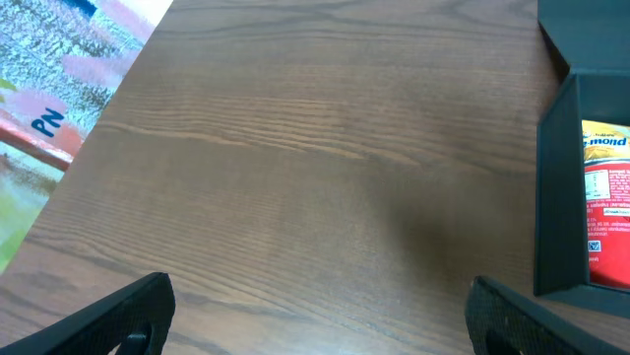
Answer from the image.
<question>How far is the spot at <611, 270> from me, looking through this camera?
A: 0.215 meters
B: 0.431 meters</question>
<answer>A</answer>
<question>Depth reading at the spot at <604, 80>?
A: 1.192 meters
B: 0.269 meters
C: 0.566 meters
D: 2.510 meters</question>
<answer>B</answer>
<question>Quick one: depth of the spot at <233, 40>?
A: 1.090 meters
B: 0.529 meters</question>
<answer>B</answer>
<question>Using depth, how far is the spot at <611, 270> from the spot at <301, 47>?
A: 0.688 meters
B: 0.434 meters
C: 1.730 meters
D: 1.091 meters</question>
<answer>B</answer>
